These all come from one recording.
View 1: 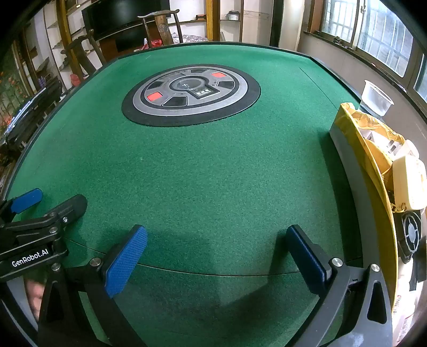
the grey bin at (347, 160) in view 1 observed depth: 13.0 cm
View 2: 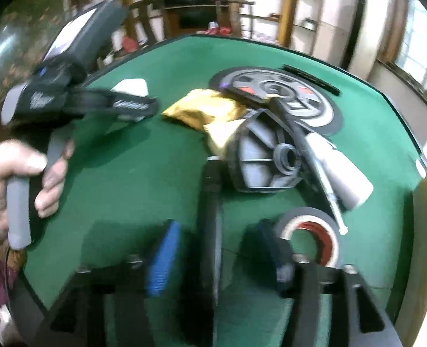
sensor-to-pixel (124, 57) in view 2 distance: 37.0 cm
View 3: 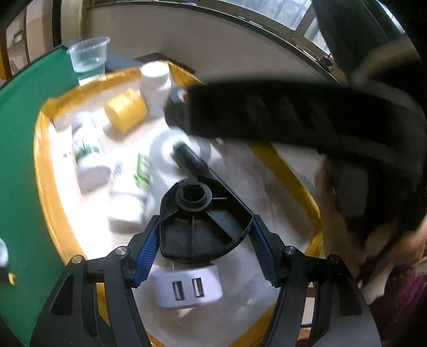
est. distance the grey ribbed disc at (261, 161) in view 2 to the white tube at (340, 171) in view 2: 7.4 cm
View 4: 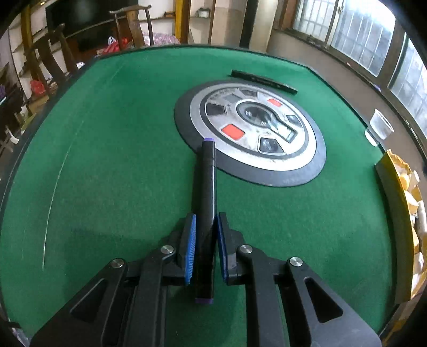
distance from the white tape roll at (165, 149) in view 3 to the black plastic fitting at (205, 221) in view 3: 9.6 cm
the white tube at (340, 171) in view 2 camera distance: 12.4 cm
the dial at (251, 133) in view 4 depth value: 18.2 cm
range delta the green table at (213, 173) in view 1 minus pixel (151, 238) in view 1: 2.9 cm
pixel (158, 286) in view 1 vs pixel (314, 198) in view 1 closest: Pixel (158, 286) in view 1
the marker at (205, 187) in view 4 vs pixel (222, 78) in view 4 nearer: The marker at (205, 187) in view 4
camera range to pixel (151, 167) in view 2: 15.1 cm
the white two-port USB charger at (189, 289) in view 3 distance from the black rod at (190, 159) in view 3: 10.8 cm
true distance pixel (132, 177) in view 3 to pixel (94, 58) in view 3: 23.5 cm
